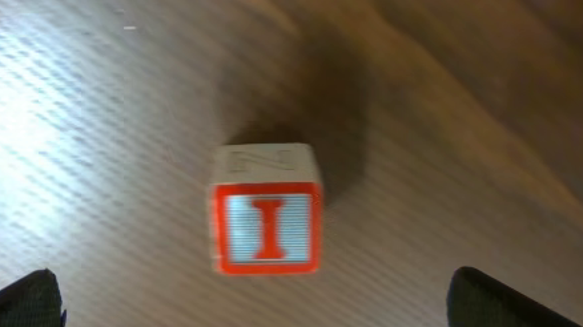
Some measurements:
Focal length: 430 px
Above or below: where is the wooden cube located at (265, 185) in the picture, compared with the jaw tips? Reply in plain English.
In the picture, the wooden cube located at (265, 185) is above the jaw tips.
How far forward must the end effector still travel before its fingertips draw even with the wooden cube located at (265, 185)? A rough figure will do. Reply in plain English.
The remaining forward travel before the fingers are even with the wooden cube located at (265, 185) is 3 cm.
